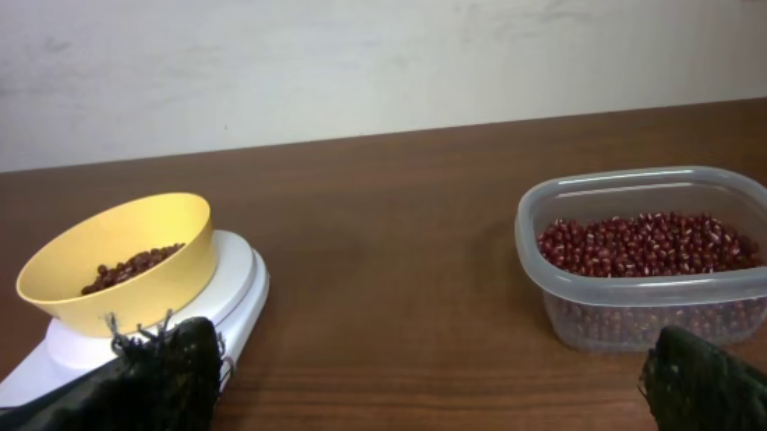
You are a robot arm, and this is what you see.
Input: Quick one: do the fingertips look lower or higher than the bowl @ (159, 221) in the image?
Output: lower
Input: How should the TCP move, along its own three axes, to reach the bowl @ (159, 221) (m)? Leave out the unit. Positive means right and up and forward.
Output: (-0.230, -0.112, 0.246)
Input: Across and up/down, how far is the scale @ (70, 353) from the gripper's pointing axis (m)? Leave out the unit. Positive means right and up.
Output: (-0.245, -0.157)
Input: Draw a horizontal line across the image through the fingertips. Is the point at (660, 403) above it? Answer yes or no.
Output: no
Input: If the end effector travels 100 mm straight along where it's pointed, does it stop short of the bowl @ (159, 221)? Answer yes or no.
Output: yes
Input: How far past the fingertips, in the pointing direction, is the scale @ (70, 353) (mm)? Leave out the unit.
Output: 148
